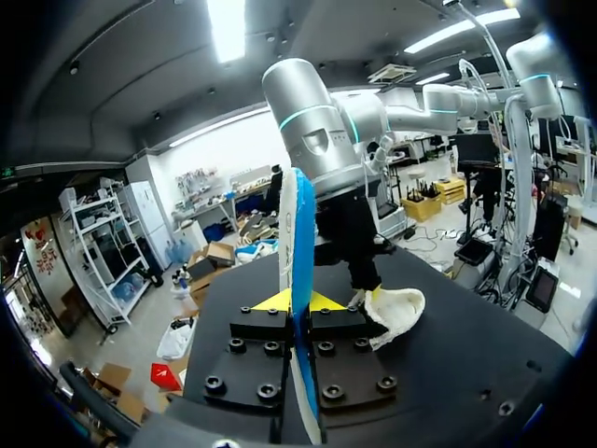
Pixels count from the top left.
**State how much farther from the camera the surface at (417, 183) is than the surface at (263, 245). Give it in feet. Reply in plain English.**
Around 3.6 feet, I think.

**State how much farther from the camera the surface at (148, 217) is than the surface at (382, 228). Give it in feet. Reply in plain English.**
Around 4.3 feet, I think.

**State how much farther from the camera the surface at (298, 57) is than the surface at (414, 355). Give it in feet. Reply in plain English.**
Around 8.3 feet, I think.

